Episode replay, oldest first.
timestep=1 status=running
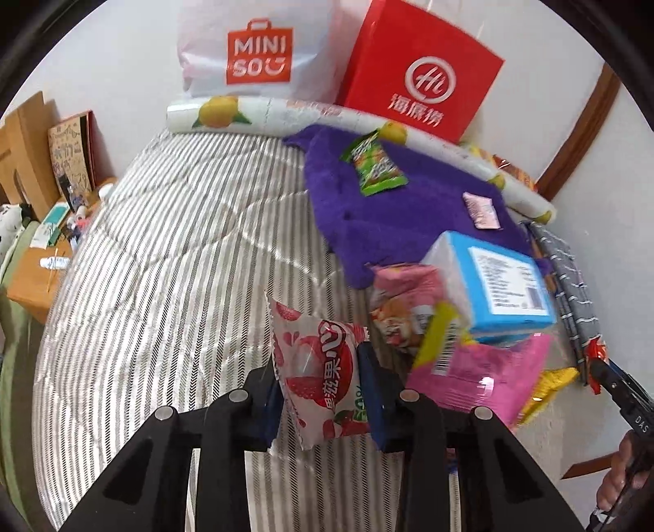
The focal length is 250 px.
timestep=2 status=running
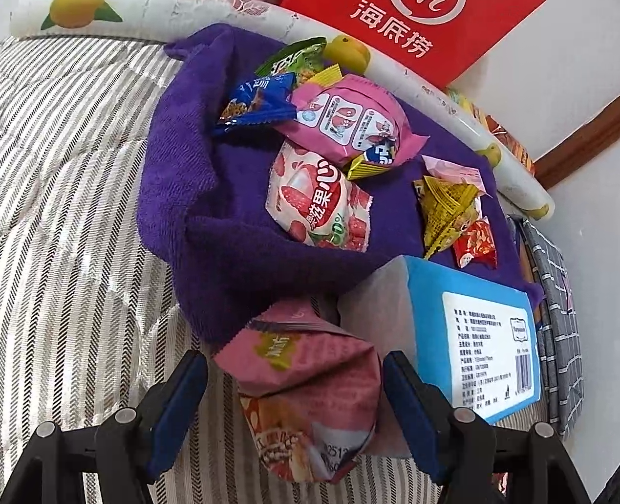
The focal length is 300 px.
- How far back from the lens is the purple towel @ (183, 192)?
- 105 mm.
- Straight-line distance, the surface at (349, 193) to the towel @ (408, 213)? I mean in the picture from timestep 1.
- 78 mm.
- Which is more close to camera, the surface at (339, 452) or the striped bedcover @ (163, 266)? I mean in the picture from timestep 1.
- The surface at (339, 452).
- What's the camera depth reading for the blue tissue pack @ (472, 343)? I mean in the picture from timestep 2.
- 125 mm.
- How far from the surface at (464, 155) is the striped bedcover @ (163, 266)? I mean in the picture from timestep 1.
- 458 mm.
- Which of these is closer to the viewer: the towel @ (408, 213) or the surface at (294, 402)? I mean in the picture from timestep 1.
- The surface at (294, 402).
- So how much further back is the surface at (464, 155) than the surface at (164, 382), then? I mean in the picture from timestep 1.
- 208 mm.
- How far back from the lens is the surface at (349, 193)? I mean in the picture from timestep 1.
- 271 mm.
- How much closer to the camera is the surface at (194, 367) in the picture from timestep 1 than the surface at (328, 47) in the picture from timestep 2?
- 77 mm.
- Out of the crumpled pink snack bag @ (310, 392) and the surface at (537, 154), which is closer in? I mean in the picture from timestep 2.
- The crumpled pink snack bag @ (310, 392).
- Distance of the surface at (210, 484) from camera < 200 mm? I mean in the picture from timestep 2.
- Yes.
